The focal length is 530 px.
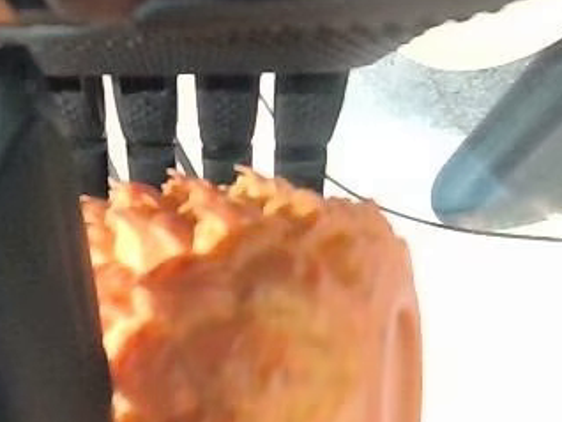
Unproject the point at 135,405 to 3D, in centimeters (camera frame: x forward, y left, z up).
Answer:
(8.8, 2.5, -3.4)

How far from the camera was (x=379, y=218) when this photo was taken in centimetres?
12.4

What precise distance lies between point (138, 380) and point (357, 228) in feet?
0.185

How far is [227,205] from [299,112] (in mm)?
33

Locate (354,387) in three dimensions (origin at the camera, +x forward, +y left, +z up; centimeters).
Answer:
(10.6, -1.3, -3.4)

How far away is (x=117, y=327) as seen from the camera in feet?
0.303

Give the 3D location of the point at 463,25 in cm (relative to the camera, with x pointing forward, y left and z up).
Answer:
(36.1, -10.9, 11.5)

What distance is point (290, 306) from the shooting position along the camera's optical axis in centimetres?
10.2

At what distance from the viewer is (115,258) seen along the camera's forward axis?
108mm

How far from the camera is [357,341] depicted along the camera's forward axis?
10.8cm

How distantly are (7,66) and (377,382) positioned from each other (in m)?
0.092

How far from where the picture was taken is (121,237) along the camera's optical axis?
110 millimetres

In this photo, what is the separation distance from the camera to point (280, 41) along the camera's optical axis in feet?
0.275

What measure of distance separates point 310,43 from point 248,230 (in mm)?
40

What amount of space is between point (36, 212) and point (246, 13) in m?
0.030

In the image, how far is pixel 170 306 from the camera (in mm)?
94

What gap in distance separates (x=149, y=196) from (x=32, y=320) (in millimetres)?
70

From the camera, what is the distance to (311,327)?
103mm
